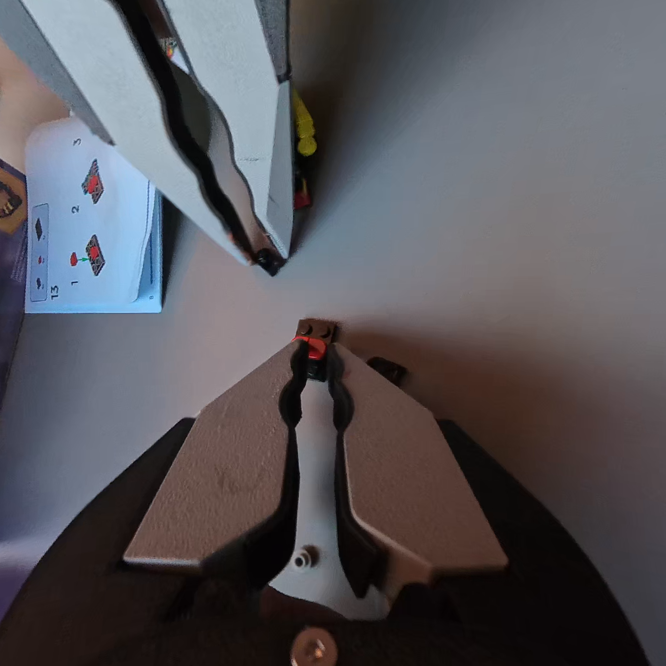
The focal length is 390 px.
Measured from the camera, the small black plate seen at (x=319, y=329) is 15.8 cm away.
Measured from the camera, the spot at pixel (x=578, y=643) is 5.1 cm away.
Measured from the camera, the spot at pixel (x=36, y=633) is 4.8 cm away.
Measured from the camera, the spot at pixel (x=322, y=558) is 13.3 cm away.
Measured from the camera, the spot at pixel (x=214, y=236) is 16.5 cm away.
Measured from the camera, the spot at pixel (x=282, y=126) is 13.8 cm away.
